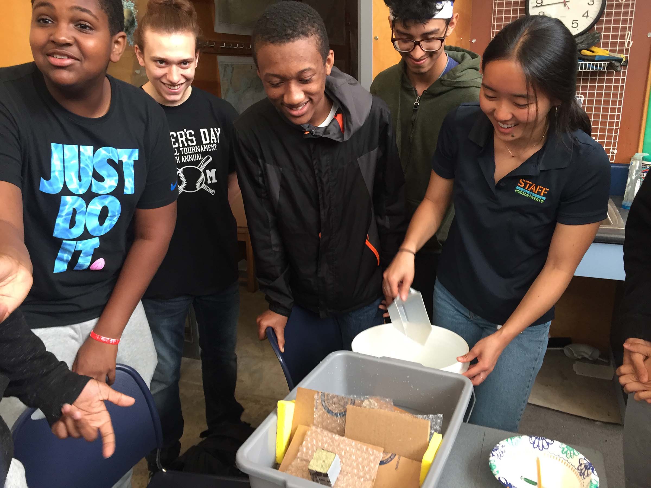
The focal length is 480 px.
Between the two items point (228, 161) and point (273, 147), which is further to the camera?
point (228, 161)

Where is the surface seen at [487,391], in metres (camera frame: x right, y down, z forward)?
(0.42, 0.39, 1.25)

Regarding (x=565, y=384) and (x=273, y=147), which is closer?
(x=273, y=147)

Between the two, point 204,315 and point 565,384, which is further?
point 565,384

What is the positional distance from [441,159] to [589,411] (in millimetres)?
1636

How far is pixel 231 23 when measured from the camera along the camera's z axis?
297 cm

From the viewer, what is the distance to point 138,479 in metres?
1.85

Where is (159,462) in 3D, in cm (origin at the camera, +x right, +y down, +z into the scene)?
(-41, 53, 118)

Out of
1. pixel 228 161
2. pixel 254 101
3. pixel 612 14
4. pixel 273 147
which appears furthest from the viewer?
pixel 254 101

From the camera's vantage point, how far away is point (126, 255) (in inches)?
48.0

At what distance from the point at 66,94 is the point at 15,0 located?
4.36 ft

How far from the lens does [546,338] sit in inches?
48.0

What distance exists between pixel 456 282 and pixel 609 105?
172 cm

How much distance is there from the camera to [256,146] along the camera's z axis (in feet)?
4.36

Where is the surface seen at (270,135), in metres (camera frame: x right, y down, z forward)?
(-0.15, -0.30, 1.32)

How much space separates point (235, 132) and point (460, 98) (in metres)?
0.72

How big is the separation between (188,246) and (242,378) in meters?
1.21

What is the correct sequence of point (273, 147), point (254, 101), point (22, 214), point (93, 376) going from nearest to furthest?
1. point (22, 214)
2. point (93, 376)
3. point (273, 147)
4. point (254, 101)

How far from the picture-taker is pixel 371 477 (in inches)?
30.0

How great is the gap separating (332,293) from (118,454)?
0.67 metres

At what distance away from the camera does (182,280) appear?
1.58 meters

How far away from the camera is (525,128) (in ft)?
3.54

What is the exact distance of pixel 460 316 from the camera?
51.0 inches
